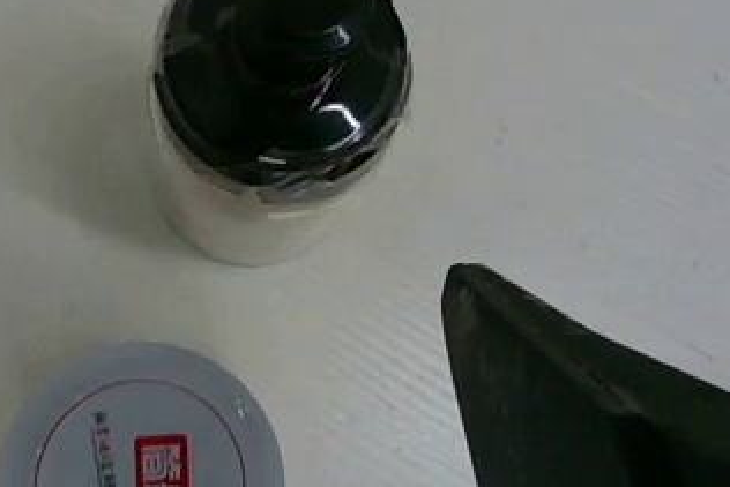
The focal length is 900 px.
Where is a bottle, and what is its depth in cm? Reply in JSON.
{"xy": [282, 75], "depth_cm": 17.6}
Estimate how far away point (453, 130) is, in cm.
30.9
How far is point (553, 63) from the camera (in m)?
0.317
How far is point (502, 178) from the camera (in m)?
0.307
